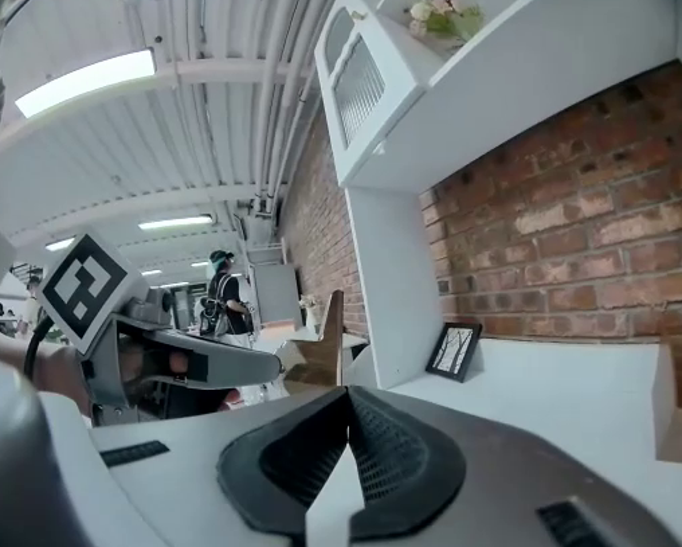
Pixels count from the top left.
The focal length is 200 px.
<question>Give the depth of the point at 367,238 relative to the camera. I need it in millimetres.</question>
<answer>Around 479 mm</answer>
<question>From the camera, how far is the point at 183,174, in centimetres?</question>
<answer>Around 227.3 cm</answer>
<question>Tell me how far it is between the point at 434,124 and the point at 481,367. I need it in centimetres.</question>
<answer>Around 53.3 cm</answer>
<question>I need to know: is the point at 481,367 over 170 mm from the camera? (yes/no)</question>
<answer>Yes</answer>
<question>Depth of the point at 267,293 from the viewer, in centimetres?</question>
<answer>Around 228.2 cm</answer>
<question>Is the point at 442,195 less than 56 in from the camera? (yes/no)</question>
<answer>Yes</answer>
